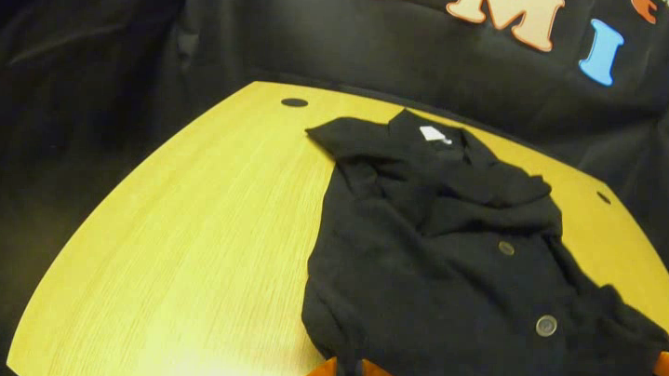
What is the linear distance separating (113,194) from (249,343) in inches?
9.28

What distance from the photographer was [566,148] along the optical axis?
778mm

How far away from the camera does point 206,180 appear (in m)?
0.297

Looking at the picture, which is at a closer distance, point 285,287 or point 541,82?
point 285,287

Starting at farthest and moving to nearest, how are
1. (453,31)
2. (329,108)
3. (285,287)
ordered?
(453,31), (329,108), (285,287)

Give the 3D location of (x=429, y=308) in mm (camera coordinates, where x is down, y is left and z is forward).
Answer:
(102, -72, 198)

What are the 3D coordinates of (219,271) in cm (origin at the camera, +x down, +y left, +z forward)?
(6.8, 8.8, 20.3)

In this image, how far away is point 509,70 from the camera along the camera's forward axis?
2.229 ft

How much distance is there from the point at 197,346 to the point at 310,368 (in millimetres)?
75

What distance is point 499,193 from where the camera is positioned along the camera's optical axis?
332mm

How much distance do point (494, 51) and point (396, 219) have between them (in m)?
0.725

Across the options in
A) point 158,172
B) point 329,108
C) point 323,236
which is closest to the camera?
point 323,236

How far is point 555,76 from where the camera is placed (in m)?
0.643

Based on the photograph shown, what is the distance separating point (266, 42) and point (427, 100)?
0.501m

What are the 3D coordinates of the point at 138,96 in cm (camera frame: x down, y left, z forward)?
(-29.1, 49.2, 59.5)

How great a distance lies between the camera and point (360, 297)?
0.198m

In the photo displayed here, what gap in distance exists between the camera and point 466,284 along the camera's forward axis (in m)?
0.224

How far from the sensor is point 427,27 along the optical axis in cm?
65.9

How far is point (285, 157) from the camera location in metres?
0.361

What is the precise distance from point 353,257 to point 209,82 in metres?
0.825

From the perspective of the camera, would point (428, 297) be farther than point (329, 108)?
No

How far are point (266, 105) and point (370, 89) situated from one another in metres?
0.397

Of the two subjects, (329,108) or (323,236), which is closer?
(323,236)
